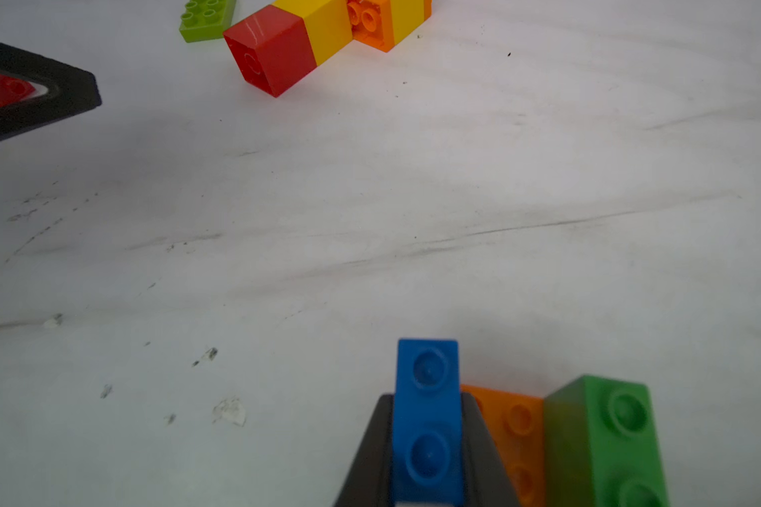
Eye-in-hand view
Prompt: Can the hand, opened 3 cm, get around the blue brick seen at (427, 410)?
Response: yes

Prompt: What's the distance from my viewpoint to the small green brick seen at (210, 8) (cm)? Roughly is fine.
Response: It's about 26 cm away.

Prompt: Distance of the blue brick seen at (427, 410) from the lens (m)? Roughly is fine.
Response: The camera is 0.08 m from the blue brick seen at (427, 410).

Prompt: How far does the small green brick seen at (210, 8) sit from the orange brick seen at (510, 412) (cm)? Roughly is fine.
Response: They're about 32 cm apart.

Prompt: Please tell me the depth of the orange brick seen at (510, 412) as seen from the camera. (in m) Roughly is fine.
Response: Approximately 0.11 m.

